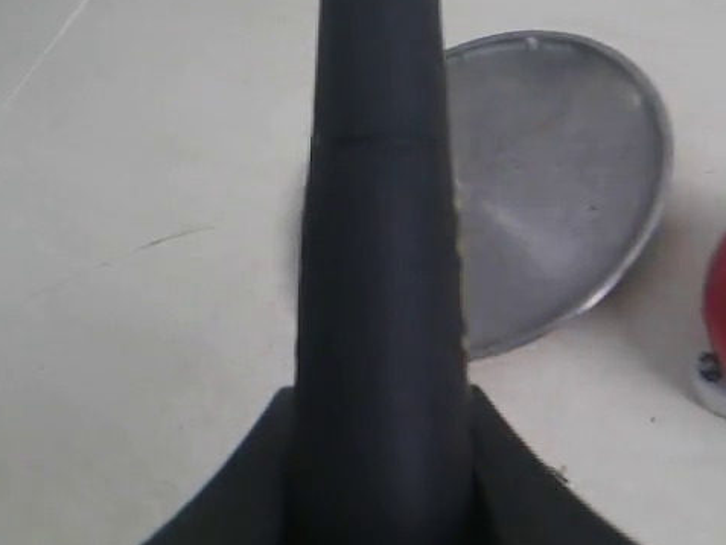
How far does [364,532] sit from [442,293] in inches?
1.12

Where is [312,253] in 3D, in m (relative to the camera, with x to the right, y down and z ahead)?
(-0.006, -0.002, 0.094)

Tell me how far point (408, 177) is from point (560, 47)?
0.334 meters

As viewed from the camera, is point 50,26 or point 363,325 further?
point 50,26

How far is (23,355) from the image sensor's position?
1.741 ft

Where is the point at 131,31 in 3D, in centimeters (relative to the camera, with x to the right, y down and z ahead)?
(-22.2, -23.2, 71.5)

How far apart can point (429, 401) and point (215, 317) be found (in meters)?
0.377

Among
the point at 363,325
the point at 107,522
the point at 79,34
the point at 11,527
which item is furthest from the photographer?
the point at 79,34

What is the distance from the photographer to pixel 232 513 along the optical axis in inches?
3.12

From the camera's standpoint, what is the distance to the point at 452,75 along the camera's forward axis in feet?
1.414

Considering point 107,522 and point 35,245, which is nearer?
point 107,522

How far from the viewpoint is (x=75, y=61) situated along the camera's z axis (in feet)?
2.432

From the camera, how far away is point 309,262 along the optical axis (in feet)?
0.310

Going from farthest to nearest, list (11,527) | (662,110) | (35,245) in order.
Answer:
(35,245), (11,527), (662,110)

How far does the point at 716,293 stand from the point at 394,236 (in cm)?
20.2

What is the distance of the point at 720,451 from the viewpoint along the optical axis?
0.905 ft

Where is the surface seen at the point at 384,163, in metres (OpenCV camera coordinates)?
(0.003, -0.014, 0.093)

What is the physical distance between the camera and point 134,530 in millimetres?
401

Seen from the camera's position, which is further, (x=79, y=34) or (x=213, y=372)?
(x=79, y=34)

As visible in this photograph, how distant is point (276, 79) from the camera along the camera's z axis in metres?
0.548

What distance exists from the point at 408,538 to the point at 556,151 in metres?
0.326

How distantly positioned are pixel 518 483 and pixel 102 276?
0.489m

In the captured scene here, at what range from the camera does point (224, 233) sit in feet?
1.592
